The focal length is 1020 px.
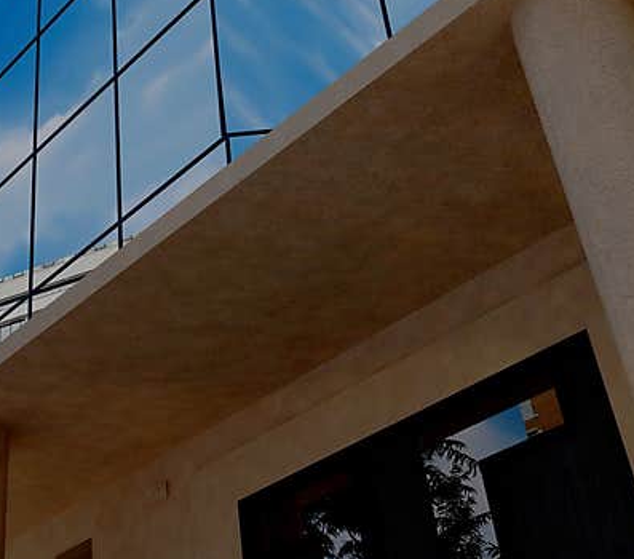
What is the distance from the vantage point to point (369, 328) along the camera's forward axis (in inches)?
478

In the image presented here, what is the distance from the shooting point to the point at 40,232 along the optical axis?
16316mm

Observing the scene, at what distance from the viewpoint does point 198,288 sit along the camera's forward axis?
34.9ft

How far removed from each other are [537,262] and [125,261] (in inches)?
168

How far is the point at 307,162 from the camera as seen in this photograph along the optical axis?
8977 mm

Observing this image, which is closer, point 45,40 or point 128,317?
point 128,317

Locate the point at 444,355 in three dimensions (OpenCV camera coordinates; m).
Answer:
(1.37, 0.80, 11.48)

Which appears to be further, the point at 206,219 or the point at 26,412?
the point at 26,412

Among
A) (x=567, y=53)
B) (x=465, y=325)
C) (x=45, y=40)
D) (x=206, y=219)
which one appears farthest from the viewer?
(x=45, y=40)

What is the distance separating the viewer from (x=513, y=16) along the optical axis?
7647 millimetres

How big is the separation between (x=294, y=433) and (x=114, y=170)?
17.3 feet

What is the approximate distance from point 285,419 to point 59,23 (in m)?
9.37

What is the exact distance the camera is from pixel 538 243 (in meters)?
10.9

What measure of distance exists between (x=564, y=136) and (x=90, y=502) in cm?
1114

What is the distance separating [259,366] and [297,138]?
4627mm

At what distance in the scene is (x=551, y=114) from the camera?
7205mm

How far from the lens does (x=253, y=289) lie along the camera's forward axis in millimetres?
10849

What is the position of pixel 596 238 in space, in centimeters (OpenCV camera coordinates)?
(179, -28, 684)

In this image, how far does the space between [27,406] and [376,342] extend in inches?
171

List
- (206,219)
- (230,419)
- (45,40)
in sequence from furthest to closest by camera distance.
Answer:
(45,40) → (230,419) → (206,219)

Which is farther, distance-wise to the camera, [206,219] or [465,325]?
[465,325]

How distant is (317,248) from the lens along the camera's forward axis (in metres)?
10.3

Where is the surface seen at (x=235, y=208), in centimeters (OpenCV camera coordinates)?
(-77, -67, 948)
